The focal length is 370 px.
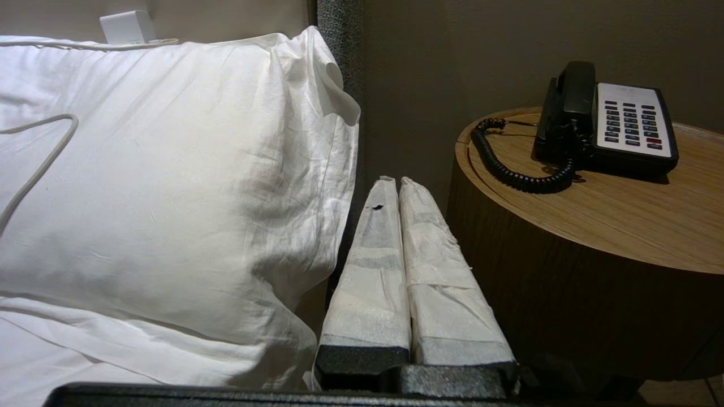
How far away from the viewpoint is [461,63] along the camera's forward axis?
69.3 centimetres

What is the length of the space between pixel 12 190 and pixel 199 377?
23.4 cm

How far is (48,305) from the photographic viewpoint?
286 millimetres

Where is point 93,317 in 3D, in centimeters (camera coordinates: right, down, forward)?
(-21.0, 8.5, 28.0)

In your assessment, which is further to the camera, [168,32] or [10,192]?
[168,32]

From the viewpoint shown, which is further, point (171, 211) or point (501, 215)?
point (501, 215)

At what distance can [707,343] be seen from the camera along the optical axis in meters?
0.349

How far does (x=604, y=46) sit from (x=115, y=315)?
81.0cm

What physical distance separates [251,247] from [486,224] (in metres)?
0.266

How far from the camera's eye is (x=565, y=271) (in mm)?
365

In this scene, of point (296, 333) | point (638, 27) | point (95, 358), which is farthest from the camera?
point (638, 27)

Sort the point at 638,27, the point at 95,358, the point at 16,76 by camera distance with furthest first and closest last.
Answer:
the point at 638,27, the point at 16,76, the point at 95,358

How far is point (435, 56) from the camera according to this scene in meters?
0.691

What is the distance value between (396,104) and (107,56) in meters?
0.494

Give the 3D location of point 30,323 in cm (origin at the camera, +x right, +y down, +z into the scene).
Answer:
(-25.8, 8.9, 27.9)

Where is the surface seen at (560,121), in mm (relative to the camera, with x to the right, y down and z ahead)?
(238, -105, 450)

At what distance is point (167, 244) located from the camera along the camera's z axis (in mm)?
282

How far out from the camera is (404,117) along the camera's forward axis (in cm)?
77.9

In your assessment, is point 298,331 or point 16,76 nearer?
point 298,331

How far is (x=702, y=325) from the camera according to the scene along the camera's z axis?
33.6 cm

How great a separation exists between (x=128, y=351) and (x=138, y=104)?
0.254 metres

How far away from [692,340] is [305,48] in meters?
0.523

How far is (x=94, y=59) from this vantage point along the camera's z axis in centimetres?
45.7
